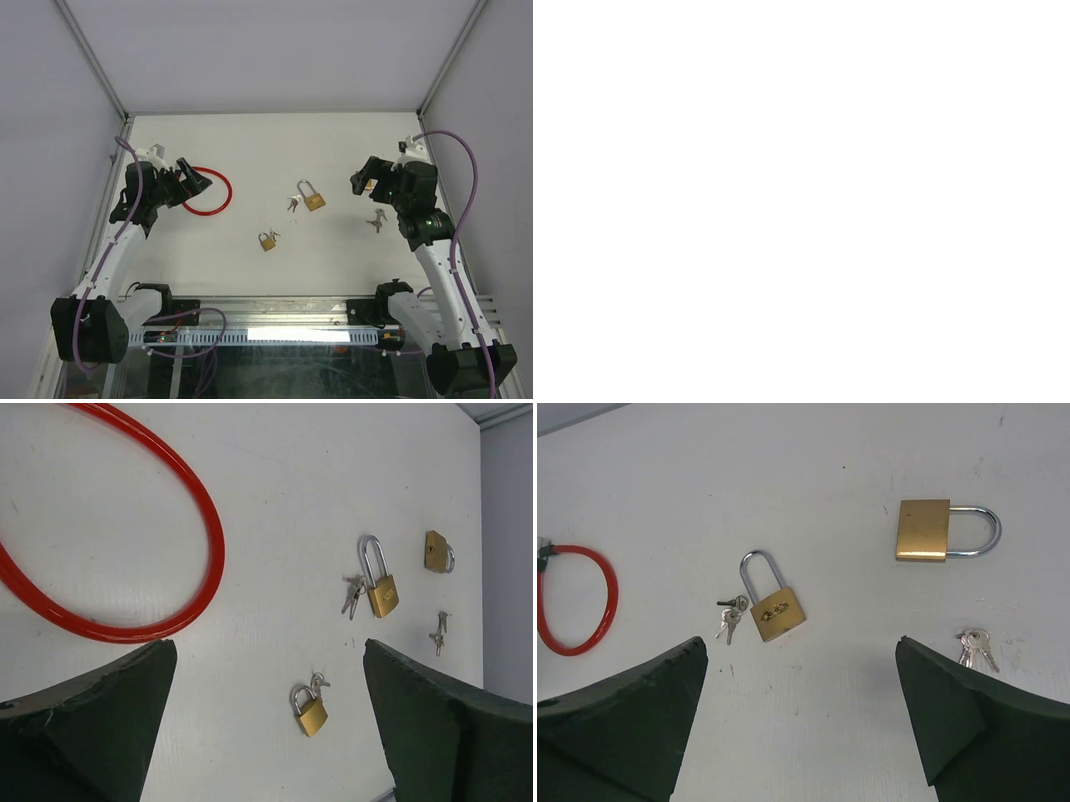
State whether the small padlock at (311, 712) appears left or right of the gripper.
(a) right
(b) left
a

Along the approach vector, what's the offset from the TCP to the small padlock at (311, 712)?
(a) 3.0 centimeters
(b) 4.4 centimeters
(c) 6.5 centimeters
(d) 9.6 centimeters
c

